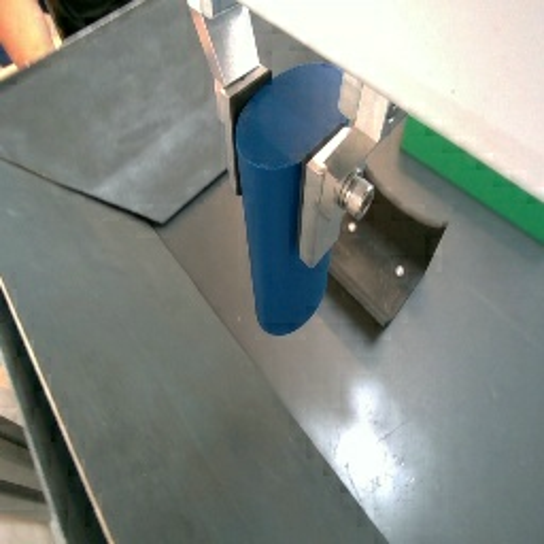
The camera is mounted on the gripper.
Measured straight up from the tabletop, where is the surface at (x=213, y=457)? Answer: 89 mm
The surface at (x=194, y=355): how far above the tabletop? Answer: 59 mm
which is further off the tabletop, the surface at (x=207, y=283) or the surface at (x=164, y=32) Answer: the surface at (x=164, y=32)
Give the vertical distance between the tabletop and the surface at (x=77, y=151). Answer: 86 mm
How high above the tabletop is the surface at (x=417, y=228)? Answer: 50 mm
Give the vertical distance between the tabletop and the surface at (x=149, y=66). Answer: 106 mm
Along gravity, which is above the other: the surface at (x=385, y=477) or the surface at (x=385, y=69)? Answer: the surface at (x=385, y=69)
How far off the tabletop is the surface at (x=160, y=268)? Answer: 34 mm
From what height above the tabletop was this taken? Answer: 367 mm
